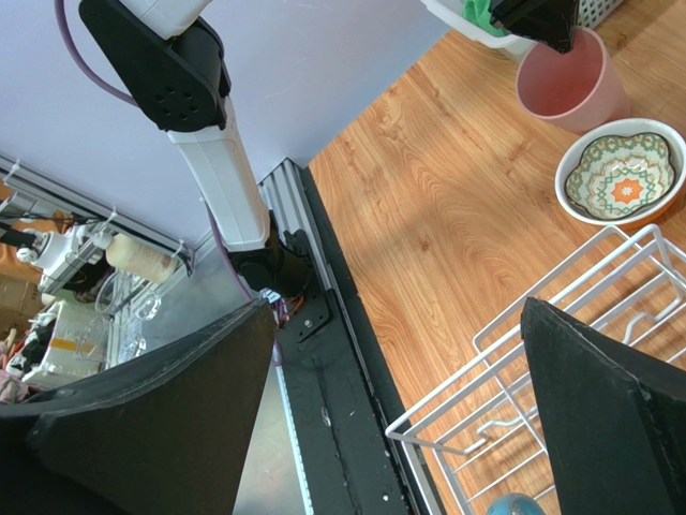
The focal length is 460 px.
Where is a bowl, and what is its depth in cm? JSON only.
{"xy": [627, 172], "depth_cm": 46.9}
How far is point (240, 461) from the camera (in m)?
0.122
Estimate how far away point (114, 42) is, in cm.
34.7
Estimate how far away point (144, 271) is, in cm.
93.5
